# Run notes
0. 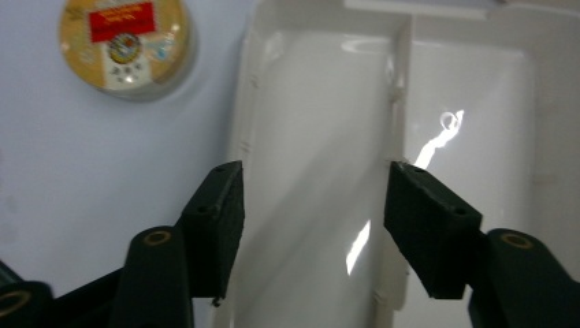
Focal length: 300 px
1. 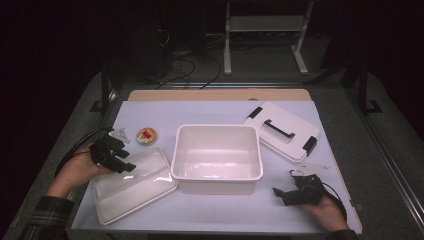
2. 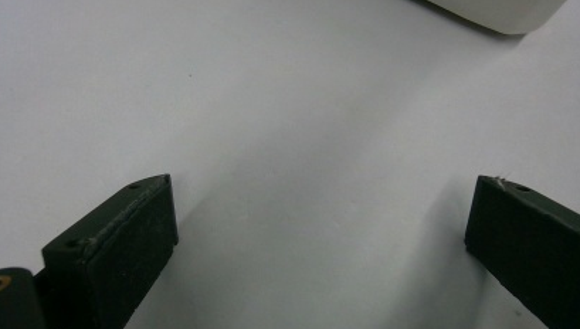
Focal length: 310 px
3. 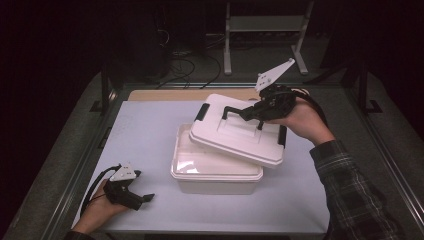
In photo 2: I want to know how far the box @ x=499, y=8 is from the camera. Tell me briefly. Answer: Its depth is about 12.5 cm.
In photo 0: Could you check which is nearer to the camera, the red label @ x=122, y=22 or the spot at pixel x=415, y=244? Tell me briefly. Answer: It's the spot at pixel x=415, y=244.
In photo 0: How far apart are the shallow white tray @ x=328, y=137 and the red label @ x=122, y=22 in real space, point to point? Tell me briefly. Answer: Straight line: 12.8 cm.
